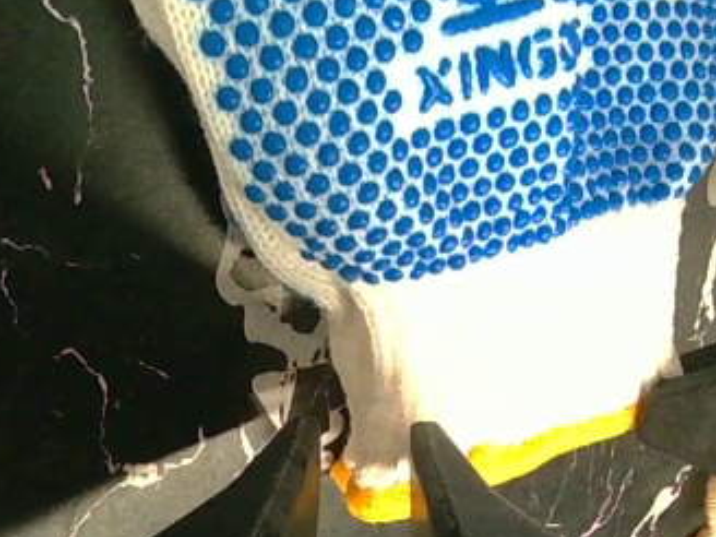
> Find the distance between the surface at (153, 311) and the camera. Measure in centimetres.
13.6 centimetres.
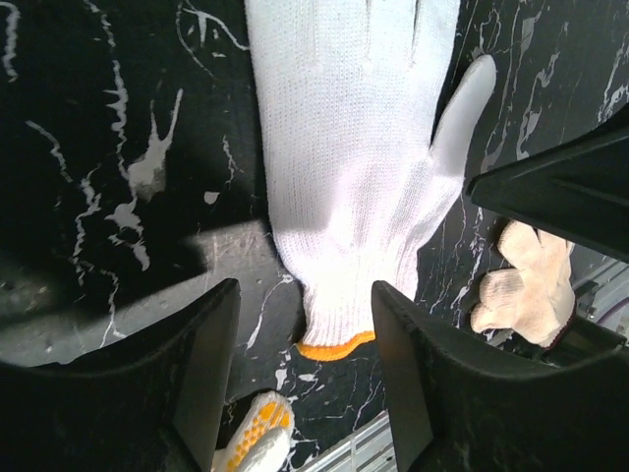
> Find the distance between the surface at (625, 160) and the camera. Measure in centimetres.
17.1 centimetres.
